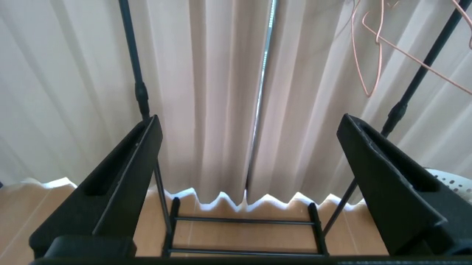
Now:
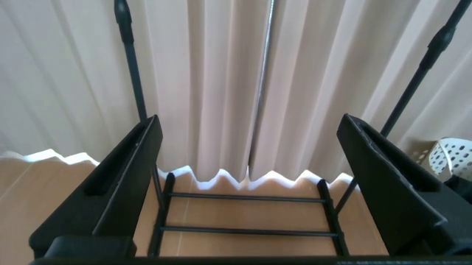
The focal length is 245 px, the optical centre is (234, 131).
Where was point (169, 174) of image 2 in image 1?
[175, 197]
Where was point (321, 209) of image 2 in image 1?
[310, 231]
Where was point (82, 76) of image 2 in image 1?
[100, 121]
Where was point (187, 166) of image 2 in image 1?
[191, 188]
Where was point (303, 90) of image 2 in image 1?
[292, 132]
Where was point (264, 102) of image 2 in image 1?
[258, 144]
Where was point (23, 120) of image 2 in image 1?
[45, 153]
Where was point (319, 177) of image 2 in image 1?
[310, 200]
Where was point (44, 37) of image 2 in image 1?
[69, 91]
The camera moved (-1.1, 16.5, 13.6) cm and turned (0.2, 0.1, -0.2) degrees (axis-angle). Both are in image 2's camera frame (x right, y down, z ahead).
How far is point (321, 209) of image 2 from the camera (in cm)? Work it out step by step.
Same point in image 1: (310, 231)
Lens distortion: small
With the camera's turn undone = (310, 231) rotated by (-0.2, -0.1, 0.2) degrees = (309, 232)
Parallax in y = 232 - 209 = 23 px
Pixels from centre = 232 - 131 = 101 px
Depth = (focal length * move down - pixels from centre * move ahead) / parallax = (245 * 16.5 - 101 * 13.6) / 23 = (4042.5 - 1373.6) / 23 = 2668.9 / 23 = 116.0 cm
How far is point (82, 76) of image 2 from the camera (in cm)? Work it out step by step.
Same point in image 1: (100, 121)
Lens distortion: small
With the camera's turn undone = (100, 121) rotated by (-0.2, -0.1, 0.2) degrees = (99, 121)
Parallax in y = 121 - 76 = 45 px
Pixels from centre = 121 - 131 = -10 px
Depth = (focal length * move down - pixels from centre * move ahead) / parallax = (245 * 16.5 - (-10) * 13.6) / 45 = (4042.5 - (-136)) / 45 = 4178.5 / 45 = 92.9 cm
